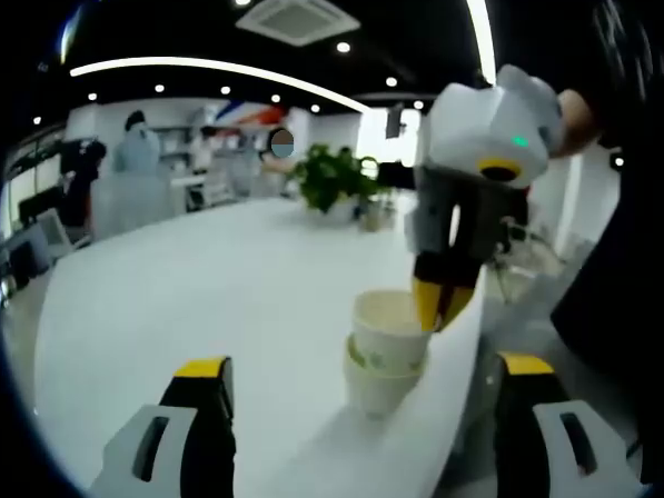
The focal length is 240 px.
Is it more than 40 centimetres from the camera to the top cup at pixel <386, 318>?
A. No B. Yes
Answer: A
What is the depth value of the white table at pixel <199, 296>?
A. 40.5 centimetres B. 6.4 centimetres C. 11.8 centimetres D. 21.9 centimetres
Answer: A
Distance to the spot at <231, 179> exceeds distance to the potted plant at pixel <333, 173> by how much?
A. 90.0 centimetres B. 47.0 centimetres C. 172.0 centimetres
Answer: C
